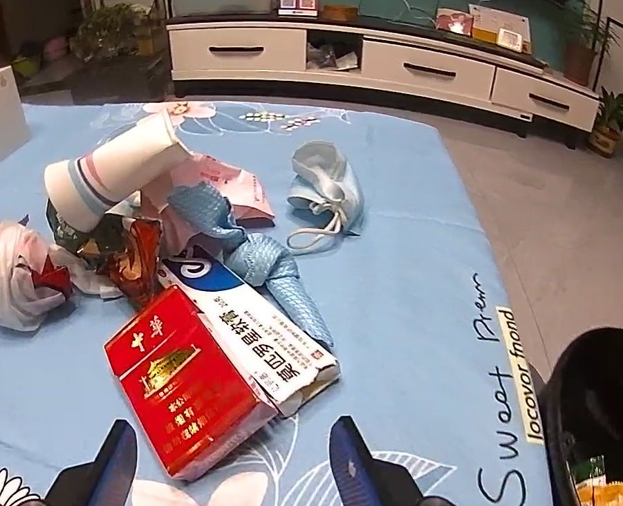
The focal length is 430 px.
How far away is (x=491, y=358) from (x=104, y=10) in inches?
86.59

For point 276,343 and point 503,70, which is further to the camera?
point 503,70

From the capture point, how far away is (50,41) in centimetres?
274.0

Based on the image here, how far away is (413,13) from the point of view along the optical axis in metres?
1.798

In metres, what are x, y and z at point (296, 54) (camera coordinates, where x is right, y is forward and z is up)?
(-0.035, 1.708, 0.861)

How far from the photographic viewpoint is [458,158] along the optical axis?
1.525m

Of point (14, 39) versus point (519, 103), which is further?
point (14, 39)

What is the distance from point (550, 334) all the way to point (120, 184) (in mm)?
957

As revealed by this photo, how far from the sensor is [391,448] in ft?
0.666

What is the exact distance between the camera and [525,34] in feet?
5.734

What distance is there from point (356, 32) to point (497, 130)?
0.794 metres

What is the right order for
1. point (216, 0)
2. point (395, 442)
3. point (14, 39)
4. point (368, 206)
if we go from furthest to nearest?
point (14, 39) → point (216, 0) → point (368, 206) → point (395, 442)

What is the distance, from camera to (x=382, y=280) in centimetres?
30.4

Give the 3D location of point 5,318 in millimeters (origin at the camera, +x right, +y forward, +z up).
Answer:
(-194, 220, -36)

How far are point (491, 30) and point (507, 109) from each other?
42.6 cm

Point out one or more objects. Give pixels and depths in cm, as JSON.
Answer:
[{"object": "red cigarette box", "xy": [183, 392], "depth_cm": 18.5}, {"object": "crumpled white plastic bag", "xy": [11, 283], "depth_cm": 21.6}, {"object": "light blue face mask", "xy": [330, 184], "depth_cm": 33.6}, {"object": "tipped-over paper cup", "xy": [113, 171], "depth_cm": 21.3}, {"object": "white toothpaste box", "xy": [274, 341], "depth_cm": 22.3}, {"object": "black trash bin", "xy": [581, 370], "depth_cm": 27.6}]

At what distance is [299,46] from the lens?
1687 millimetres

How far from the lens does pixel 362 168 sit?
0.437 metres
